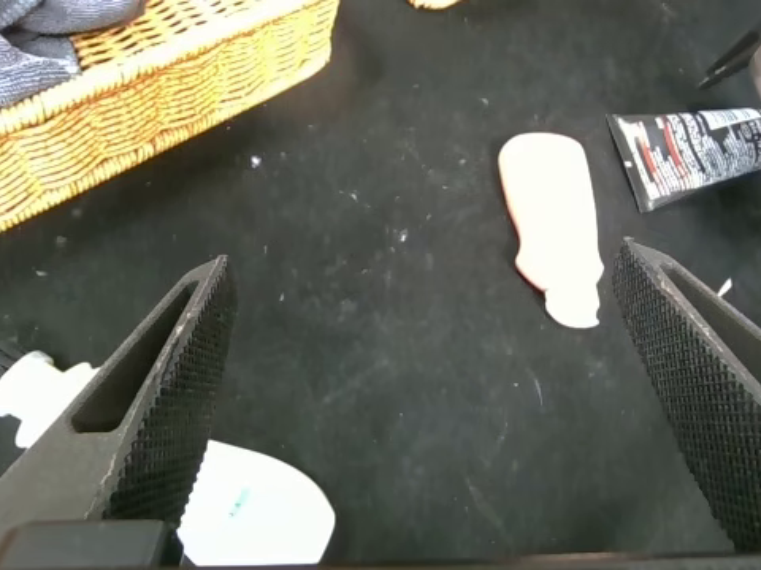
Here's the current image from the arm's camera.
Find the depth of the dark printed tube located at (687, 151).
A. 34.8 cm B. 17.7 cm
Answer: A
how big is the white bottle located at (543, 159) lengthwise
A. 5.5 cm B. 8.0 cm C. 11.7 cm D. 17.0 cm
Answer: C
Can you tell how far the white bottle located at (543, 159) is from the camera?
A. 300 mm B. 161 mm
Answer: A
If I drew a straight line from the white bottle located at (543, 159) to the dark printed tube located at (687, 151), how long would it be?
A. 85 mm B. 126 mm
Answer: B
